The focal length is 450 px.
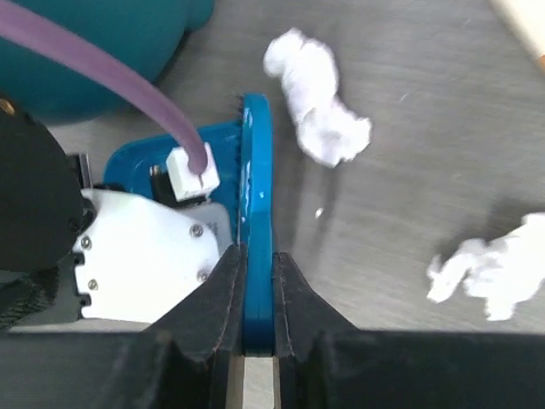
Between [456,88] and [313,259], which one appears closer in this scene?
[456,88]

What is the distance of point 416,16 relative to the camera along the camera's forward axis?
0.25m

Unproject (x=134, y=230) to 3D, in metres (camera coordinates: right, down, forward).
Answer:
(-0.058, 0.011, 0.185)

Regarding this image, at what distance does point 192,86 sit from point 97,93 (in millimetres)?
73

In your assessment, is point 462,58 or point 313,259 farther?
point 313,259

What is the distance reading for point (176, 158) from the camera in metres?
0.18

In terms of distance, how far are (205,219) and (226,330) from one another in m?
0.12

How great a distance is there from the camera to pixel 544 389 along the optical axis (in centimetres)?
3.2

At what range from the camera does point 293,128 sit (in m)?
0.28

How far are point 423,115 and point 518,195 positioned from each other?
66mm

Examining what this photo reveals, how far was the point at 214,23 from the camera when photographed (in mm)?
289

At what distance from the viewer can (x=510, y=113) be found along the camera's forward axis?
0.23 m

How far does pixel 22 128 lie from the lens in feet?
0.40

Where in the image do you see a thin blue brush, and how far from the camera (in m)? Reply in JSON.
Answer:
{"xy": [257, 174], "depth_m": 0.152}

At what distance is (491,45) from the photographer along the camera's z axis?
9.24 inches

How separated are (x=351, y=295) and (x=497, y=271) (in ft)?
0.30

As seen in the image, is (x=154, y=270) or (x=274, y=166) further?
(x=274, y=166)

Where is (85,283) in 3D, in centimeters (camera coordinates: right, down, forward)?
(-8.7, 3.7, 20.5)
